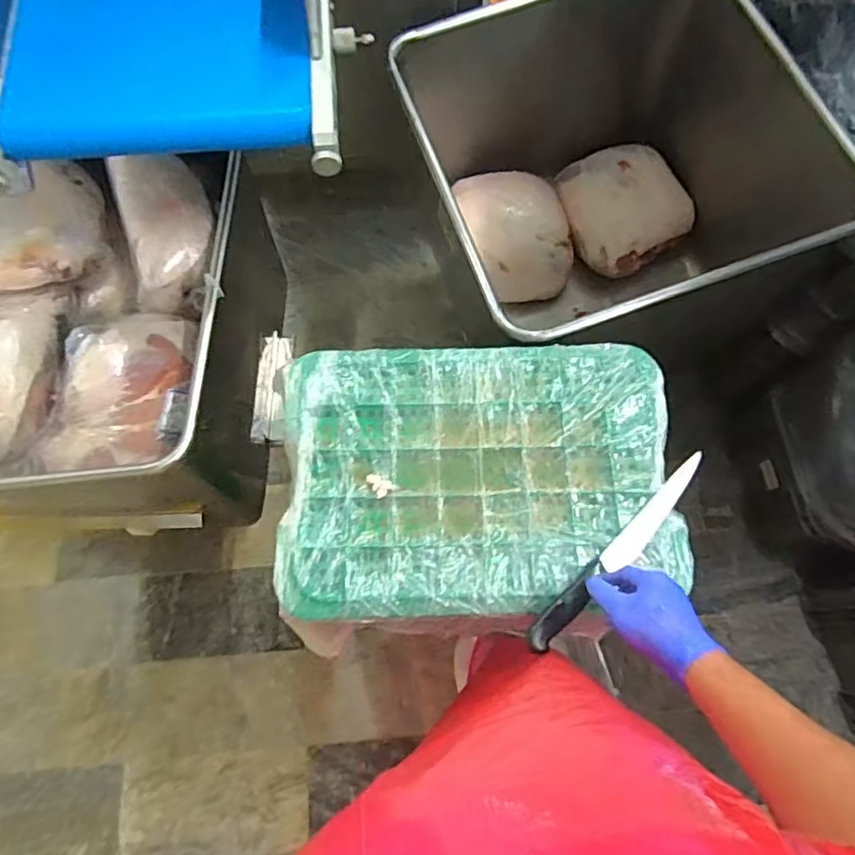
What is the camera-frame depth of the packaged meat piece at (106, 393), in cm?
98.0
